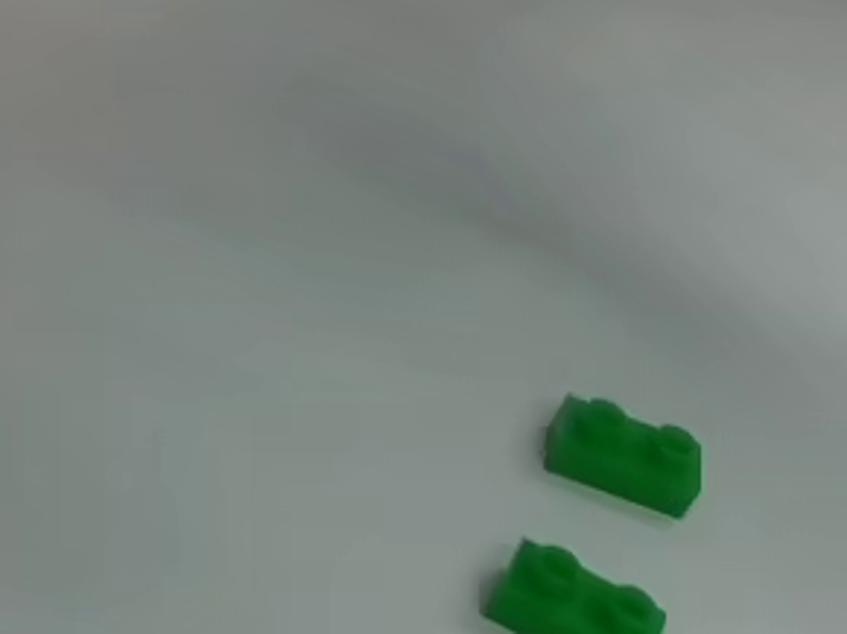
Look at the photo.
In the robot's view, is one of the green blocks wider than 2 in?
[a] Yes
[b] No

[b]

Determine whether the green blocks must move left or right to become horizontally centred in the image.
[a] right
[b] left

[b]

